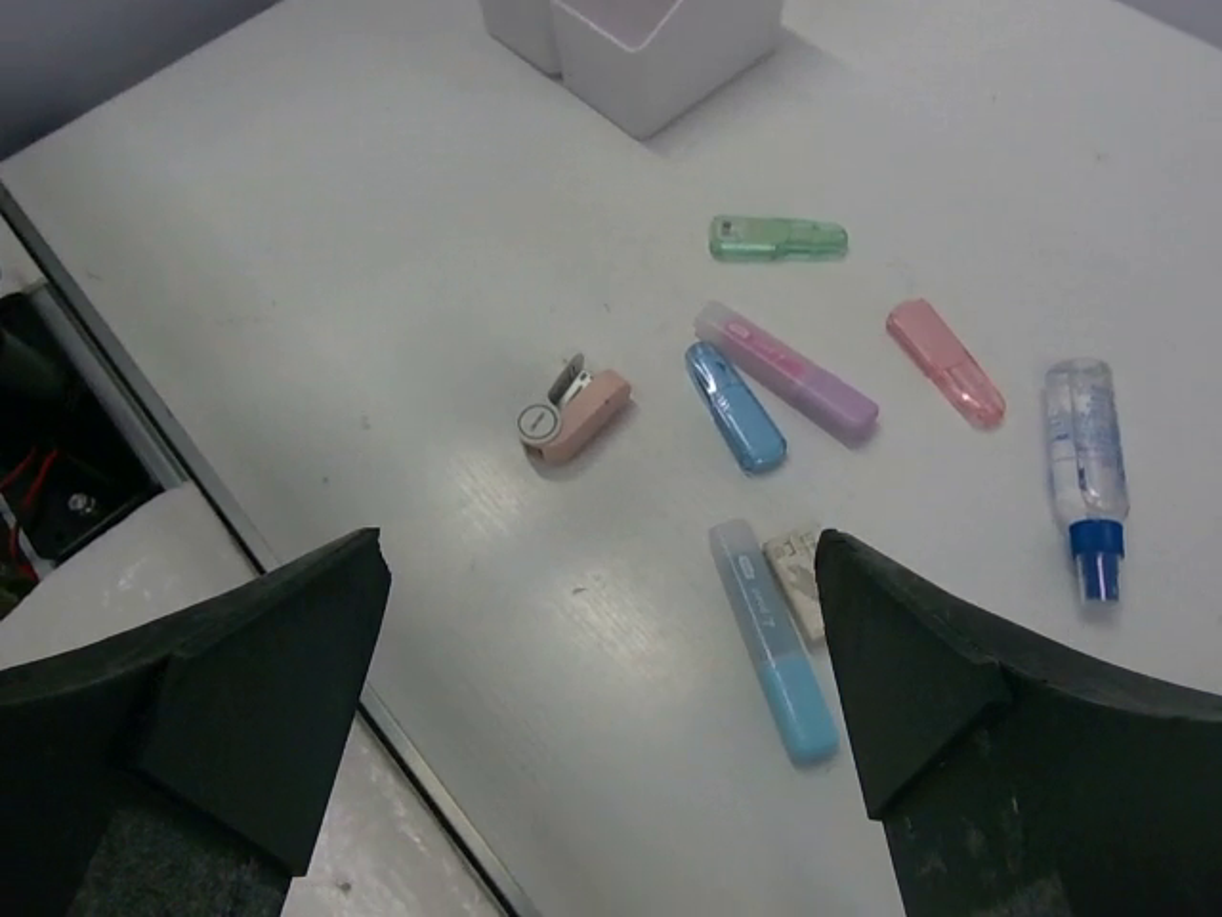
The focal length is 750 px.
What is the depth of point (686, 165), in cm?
51.0
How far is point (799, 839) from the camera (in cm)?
33.1
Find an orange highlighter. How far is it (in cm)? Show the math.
Pixel: (927, 339)
Edges: (900, 306), (999, 425)
Size in pixels = √((999 − 900)² + (425 − 306)²) = 155 px
True size ≈ 8.7 cm
Depth = focal length × true size ÷ size in pixels = 750 × 8.7 ÷ 155 = 42.1 cm
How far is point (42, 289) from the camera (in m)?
0.495
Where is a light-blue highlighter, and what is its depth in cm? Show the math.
Pixel: (770, 635)
Edges: (725, 524), (819, 758)
Size in pixels = √((819 − 725)² + (758 − 524)²) = 252 px
True size ≈ 11.8 cm
Depth = focal length × true size ÷ size in pixels = 750 × 11.8 ÷ 252 = 35.1 cm
